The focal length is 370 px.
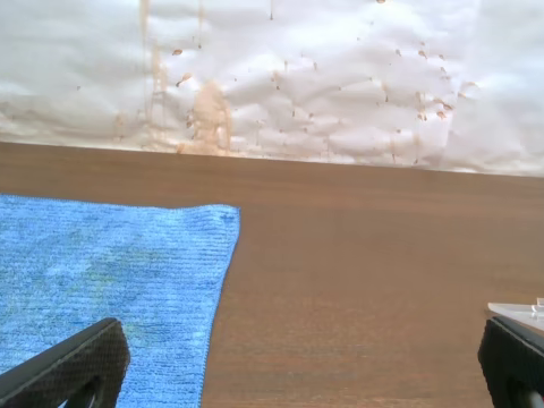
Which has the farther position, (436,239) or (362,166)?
(362,166)

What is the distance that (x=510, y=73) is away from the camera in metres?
0.549

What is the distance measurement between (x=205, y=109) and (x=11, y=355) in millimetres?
423

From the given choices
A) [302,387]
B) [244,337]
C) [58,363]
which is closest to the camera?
[58,363]

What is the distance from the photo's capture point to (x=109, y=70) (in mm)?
579

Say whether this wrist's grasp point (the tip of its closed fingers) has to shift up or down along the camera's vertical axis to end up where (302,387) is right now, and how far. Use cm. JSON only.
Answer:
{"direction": "down", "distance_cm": 9.8}

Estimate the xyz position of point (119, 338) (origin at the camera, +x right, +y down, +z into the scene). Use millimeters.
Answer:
(-40, 36, 100)

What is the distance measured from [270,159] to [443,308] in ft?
1.233

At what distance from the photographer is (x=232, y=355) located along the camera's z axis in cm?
29.0

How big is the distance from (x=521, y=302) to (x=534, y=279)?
0.163ft

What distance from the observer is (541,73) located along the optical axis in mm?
547

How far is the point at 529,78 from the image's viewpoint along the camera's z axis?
552 mm

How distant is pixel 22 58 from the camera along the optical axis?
576mm

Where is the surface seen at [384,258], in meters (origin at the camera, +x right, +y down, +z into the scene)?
(0.126, 0.061, 0.403)

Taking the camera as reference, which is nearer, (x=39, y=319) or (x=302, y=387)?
(x=302, y=387)

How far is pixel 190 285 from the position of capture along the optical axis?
1.159ft

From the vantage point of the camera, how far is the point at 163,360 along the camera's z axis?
28.0cm

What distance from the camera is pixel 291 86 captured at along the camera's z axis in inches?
22.70

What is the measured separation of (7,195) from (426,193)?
568 mm

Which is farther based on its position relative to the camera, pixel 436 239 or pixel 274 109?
pixel 274 109

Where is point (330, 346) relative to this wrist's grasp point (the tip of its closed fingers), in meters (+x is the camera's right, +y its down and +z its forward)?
(0.042, 0.081, 0.205)

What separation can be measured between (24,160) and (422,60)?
62.5 centimetres

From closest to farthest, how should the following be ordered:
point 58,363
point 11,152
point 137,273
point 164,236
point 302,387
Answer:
point 58,363 → point 302,387 → point 137,273 → point 164,236 → point 11,152

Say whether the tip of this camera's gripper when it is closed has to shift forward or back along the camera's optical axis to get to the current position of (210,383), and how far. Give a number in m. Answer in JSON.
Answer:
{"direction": "forward", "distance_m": 0.172}

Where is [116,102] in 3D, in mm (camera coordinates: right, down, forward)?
(-247, -162, 601)

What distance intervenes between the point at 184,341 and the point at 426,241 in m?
0.299

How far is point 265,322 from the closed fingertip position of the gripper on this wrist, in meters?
0.234
